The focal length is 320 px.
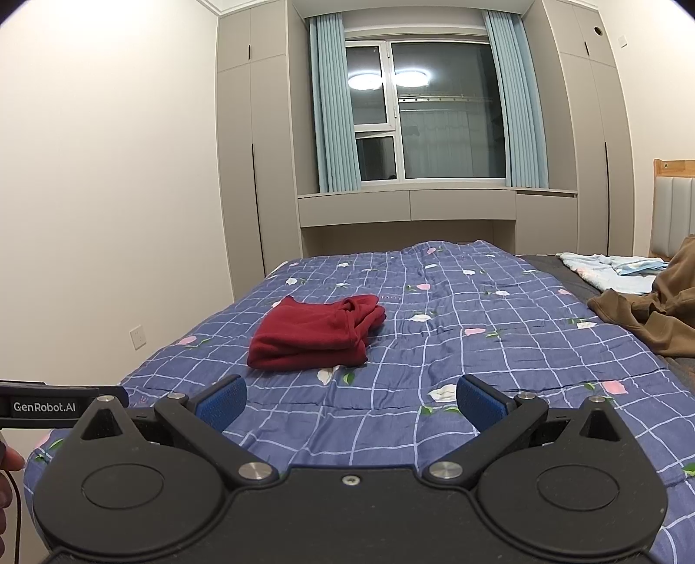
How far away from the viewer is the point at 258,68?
66.59 inches

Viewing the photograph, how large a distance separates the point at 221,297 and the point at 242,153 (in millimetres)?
958

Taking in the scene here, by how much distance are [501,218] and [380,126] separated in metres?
1.223

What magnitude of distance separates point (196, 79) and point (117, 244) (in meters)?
1.220

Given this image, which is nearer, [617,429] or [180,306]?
[617,429]

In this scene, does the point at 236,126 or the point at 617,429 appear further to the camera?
the point at 236,126

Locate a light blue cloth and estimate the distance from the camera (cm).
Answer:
(608, 269), 96.8 cm

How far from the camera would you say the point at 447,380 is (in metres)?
0.432

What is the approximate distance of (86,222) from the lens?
955 mm

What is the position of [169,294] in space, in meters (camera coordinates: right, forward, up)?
(-0.956, 1.504, 0.022)

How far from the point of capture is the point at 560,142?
68.37 inches

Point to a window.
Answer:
[434, 121]

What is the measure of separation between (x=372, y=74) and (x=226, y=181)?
1.494 m

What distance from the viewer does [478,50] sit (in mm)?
2064

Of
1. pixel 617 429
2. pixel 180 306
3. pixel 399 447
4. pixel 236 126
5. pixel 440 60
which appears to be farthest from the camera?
pixel 440 60

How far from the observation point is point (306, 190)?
208.0cm

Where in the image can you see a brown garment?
(651, 311)

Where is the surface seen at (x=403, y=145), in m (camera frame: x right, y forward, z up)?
(0.418, 2.415, 1.243)

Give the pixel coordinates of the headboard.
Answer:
(673, 204)

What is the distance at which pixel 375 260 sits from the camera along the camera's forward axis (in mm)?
1361

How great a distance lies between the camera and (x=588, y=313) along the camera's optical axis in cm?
56.8
